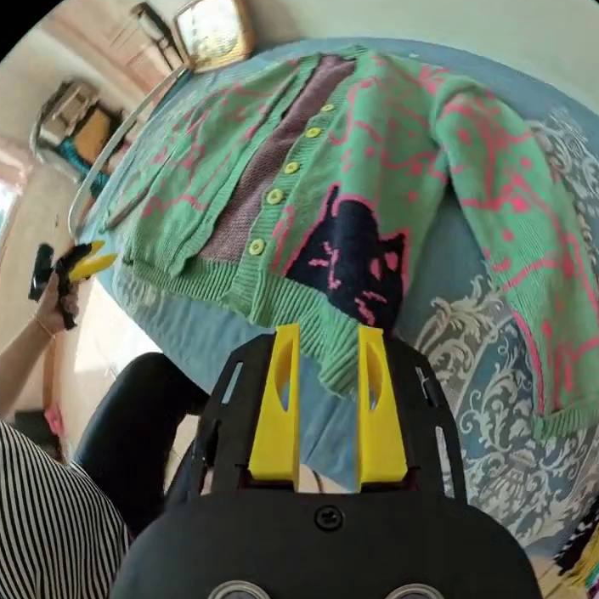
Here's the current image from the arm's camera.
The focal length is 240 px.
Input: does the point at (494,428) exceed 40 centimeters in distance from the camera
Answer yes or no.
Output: No.
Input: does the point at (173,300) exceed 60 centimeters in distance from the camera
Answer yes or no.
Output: No.
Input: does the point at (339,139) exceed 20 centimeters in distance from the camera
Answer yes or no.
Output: Yes.
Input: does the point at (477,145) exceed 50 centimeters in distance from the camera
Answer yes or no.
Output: No.
